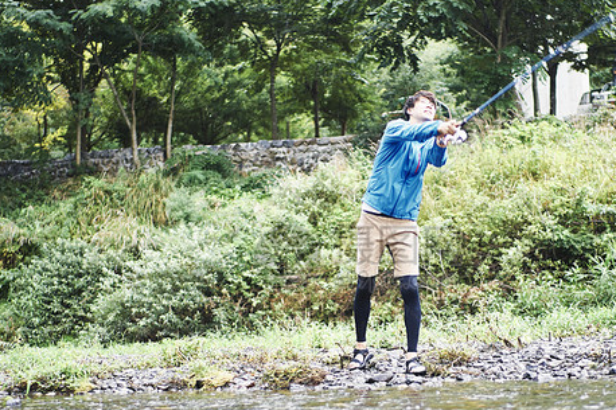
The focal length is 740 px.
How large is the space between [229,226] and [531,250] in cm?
470

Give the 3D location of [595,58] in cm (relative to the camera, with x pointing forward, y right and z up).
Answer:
(2349, 917, 466)

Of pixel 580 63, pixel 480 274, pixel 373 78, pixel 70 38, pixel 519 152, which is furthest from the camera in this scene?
pixel 373 78

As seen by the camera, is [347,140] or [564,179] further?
[347,140]

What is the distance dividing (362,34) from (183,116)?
8987 mm

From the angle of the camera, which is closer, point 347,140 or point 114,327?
point 114,327

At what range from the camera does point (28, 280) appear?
12.0 m

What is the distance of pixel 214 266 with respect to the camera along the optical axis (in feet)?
31.3

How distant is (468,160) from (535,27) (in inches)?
366

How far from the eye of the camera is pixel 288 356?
6.16m

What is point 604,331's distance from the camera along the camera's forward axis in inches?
249

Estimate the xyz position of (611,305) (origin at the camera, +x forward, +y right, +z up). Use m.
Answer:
(7.74, 3.27, -1.08)

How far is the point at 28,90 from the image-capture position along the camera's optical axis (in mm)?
18147

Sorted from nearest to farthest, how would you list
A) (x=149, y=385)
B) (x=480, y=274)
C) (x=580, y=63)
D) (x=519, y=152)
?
(x=149, y=385) → (x=480, y=274) → (x=519, y=152) → (x=580, y=63)

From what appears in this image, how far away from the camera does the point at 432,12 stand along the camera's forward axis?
16.7 m

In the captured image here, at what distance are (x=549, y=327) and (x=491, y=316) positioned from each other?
950 millimetres

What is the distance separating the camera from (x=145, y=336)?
9210mm

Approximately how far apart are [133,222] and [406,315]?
8.83m

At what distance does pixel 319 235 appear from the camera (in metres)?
10.4

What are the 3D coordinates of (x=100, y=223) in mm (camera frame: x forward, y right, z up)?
(14524, -3959, -383)

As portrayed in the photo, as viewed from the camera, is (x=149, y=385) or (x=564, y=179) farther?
(x=564, y=179)

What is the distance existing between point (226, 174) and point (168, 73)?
20.1 ft

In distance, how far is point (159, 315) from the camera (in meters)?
9.14
